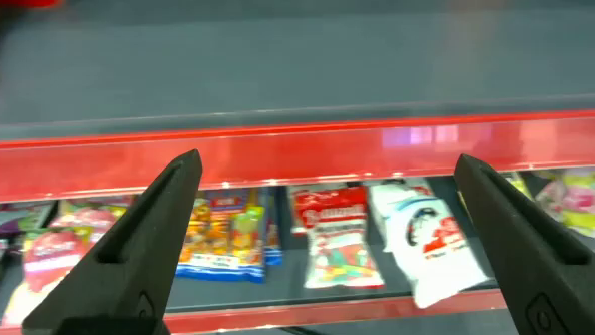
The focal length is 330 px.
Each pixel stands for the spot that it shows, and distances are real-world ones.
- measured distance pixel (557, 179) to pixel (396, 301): 14.6 in
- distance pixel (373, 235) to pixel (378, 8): 15.2 in
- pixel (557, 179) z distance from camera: 22.5 in
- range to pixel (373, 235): 22.1 in
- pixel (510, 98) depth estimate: 7.7 in
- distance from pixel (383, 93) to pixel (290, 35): 3.7 in
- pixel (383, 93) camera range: 8.0 in
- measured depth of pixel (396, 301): 19.5 in
